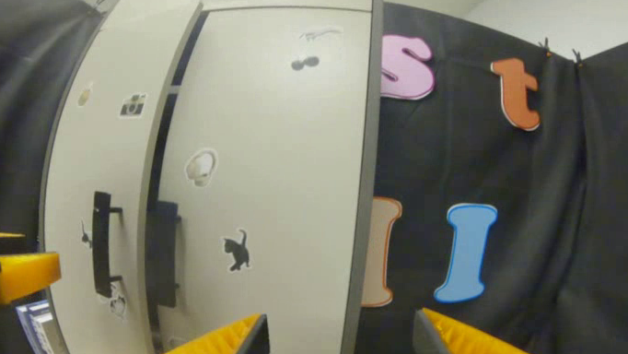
<question>What's the depth of the point at <420, 197> in this frame?</question>
<answer>about 734 millimetres</answer>
<question>Would you say the point at <358, 61> or the point at <446, 180> is farther from the camera?</question>
<answer>the point at <446, 180></answer>
<question>Which is further off, the point at <493, 41> or the point at <296, 141>?</question>
<answer>the point at <493, 41></answer>
<question>What's the camera's distance to the point at <408, 283>?</question>
<answer>about 731 millimetres</answer>
<question>what depth is the point at <378, 184> at</question>
<answer>about 745 millimetres</answer>
<question>Estimate the true distance between the point at <358, 61> and the point at <296, 141>.</question>
<answer>about 154 millimetres</answer>
